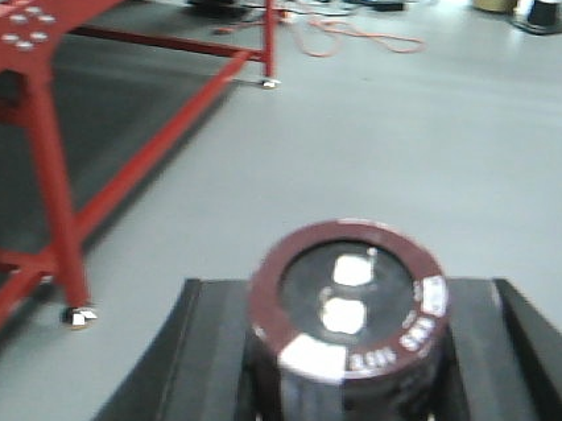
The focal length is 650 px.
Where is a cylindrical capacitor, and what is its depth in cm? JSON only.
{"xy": [347, 296], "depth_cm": 10.0}
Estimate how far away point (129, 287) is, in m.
1.632
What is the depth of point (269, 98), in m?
2.546
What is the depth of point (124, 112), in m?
2.381
